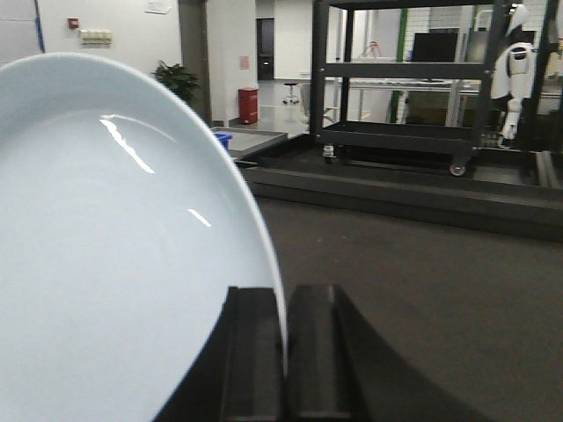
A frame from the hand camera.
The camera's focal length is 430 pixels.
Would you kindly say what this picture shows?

A smooth white rounded object is held up close by a dark gripper, with a dark surface and a lab-like room behind it.

What distance is the spot at pixel (x=32, y=242) from the camera at? No need to be exact. Write numbers in words.

seven inches

I need the actual distance from the spot at pixel (x=346, y=400) to the spot at pixel (x=201, y=122), not the on-screen one. No need to be exact. Write numbers in words.

four inches

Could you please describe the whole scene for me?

A pale, shiny, rounded object fills much of the left side, next to the dark fingers of a gripper, above a wide dark surface. Behind it is an indoor space with white pillars, a green plant, a red box-like object on the floor and a black wheeled rack. A white robot arm or similar jointed machine is visible at the upper right.

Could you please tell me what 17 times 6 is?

17 times 6 is 102.

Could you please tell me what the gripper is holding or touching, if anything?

A large, smooth white rounded object.

From the plate at (x=113, y=264), how far is the spot at pixel (x=52, y=259)? No need to be exact. Write numbers in words.

one inch

Give me the range from the camera to the plate at (x=113, y=264). No need to be exact. Write numbers in words.

six inches

